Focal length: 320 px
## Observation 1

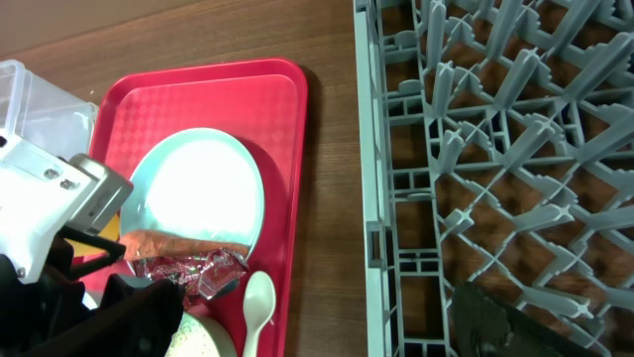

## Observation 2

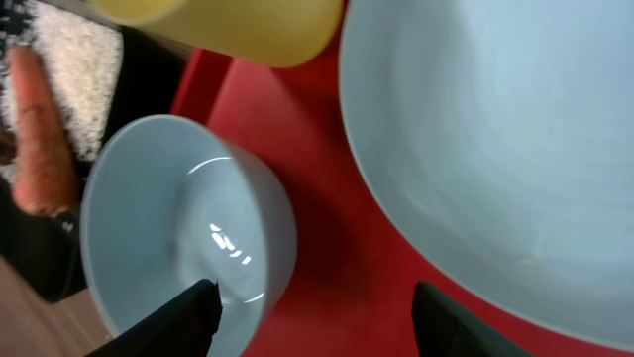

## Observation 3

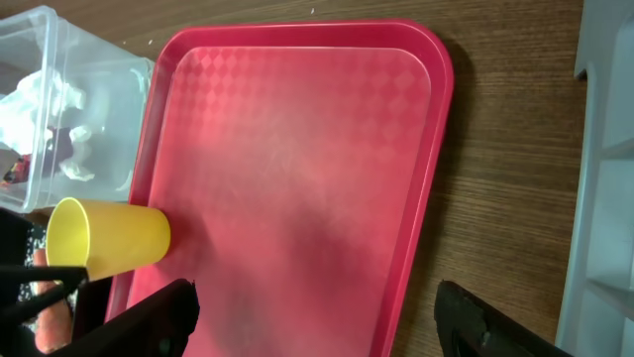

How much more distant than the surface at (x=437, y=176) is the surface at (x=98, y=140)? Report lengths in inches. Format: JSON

{"value_in": 4.5}

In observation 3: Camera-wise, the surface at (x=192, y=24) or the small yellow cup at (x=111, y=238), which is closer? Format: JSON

{"value": "small yellow cup at (x=111, y=238)"}

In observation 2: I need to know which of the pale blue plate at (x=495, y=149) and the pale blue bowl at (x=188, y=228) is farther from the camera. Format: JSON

{"value": "pale blue bowl"}

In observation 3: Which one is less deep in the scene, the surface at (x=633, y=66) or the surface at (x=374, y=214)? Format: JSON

{"value": "surface at (x=633, y=66)"}

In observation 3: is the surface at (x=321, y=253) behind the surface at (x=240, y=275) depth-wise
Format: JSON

{"value": false}

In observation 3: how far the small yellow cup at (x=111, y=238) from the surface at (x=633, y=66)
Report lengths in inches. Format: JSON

{"value_in": 13.2}

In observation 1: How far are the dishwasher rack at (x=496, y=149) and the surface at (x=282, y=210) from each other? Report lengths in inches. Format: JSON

{"value_in": 8.2}

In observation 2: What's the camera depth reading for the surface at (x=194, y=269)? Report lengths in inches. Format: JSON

{"value_in": 7.9}

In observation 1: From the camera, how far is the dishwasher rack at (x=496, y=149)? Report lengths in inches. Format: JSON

{"value_in": 11.0}

